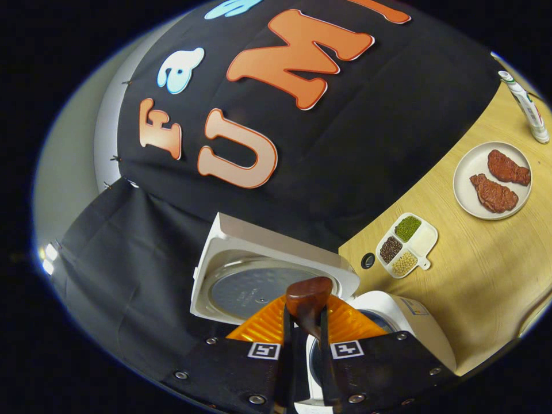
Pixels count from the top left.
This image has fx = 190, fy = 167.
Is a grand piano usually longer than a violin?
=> Yes, a grand piano is much longer than a violin.
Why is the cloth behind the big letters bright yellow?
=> The cloth behind the letters is actually black, not yellow.
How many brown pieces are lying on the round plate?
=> There are two brown pieces on the round plate.
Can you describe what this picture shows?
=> A gripper holds a reddish-brown object near an open white appliance, beside a wooden table with a plate of meat-like pieces and a divided dish, with big colorful letters on a black cloth behind.
Could you check if the divided dish at [407, 246] is closer to the camera than 700 mm?
=> Yep
I'd like the distance from the camera to the point at [271, 186].
=> 740 mm
